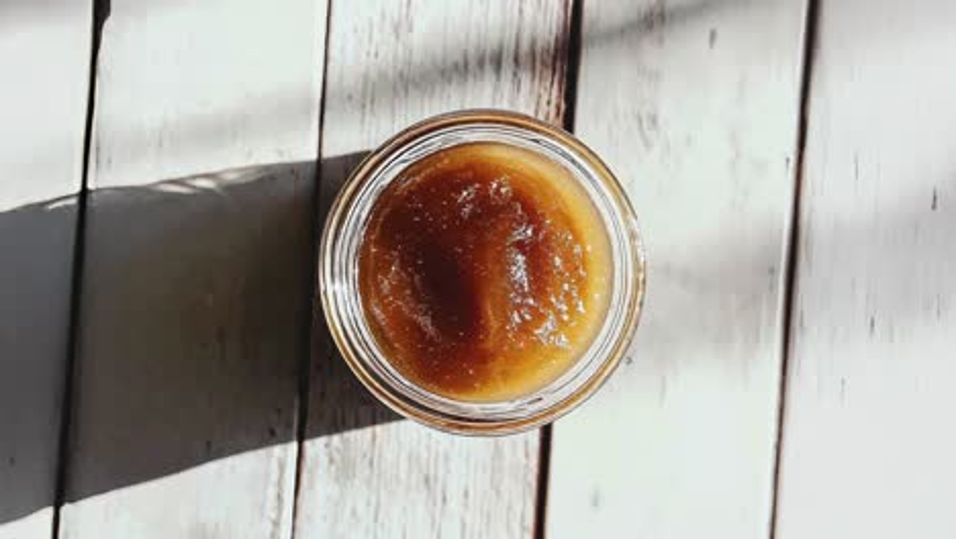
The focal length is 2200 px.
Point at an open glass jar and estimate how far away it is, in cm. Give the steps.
Position in the image: (360, 315)
Opposite edges: (323, 241), (638, 307)
Span in pixels = sqrt((638 - 323)^2 + (307 - 241)^2) = 322 px
True span: about 8.0 cm
Depth = focal length * true span / span in pixels = 2200 * 8.0 / 322 = 54.7 cm
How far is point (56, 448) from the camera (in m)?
0.581
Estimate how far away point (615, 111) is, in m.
0.578
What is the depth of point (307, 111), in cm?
57.9
